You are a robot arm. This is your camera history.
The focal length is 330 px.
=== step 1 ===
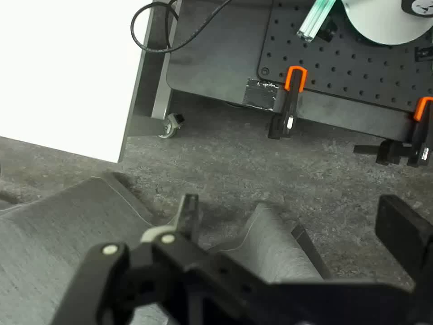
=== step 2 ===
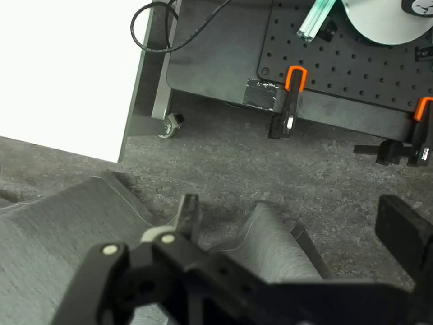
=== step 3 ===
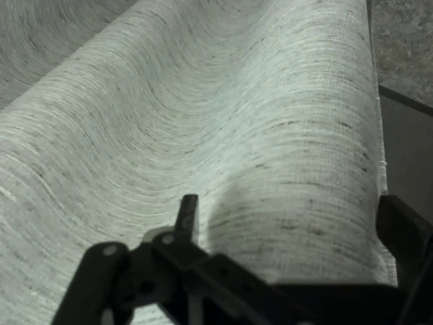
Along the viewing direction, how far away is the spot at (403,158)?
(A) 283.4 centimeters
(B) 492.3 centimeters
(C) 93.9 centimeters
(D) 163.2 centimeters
D
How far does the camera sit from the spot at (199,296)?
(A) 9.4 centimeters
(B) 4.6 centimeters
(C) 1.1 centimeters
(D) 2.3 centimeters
A
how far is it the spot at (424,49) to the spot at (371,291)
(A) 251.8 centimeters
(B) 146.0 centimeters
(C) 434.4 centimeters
B
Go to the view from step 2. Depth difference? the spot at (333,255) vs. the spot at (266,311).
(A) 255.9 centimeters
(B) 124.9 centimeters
B
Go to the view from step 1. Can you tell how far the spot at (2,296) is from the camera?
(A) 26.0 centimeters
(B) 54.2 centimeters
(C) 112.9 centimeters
B
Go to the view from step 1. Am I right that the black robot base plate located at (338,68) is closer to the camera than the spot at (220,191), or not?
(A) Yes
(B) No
A
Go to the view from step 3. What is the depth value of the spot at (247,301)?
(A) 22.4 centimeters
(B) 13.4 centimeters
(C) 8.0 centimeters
C
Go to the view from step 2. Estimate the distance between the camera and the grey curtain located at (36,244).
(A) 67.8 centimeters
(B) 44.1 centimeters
A
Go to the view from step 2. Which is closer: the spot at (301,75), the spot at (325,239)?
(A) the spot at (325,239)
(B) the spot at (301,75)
B
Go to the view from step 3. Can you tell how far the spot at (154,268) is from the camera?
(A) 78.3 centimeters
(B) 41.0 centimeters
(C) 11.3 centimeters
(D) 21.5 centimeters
C
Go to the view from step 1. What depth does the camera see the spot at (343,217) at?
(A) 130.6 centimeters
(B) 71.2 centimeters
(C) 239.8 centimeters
A
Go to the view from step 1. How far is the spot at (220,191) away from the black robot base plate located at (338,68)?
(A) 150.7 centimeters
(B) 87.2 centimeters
B
